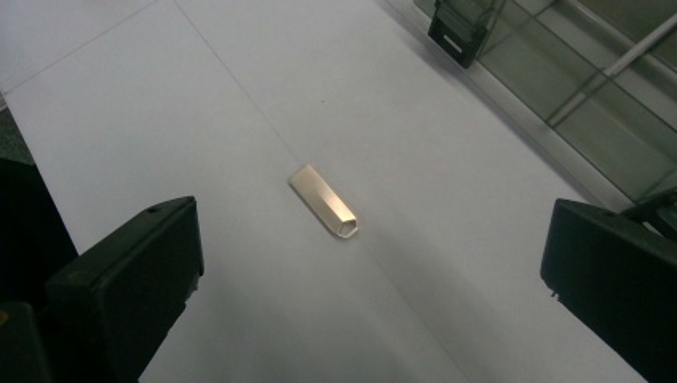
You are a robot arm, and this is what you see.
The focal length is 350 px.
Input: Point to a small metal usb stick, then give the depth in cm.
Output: (x=324, y=201), 15.6 centimeters
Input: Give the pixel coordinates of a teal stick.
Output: not in view
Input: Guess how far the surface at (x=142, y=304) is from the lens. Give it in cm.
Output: approximately 6.6 centimeters
